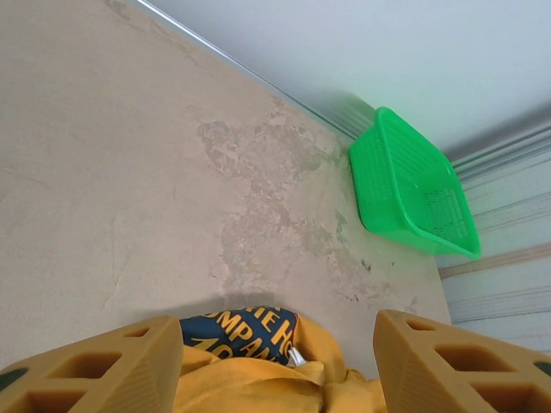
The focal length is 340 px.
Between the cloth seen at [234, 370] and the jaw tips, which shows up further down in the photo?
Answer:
The cloth seen at [234, 370]
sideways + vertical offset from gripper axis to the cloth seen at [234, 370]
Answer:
Left: 3.3 centimeters and down: 17.4 centimeters
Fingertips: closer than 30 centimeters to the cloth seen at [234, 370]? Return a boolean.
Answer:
True
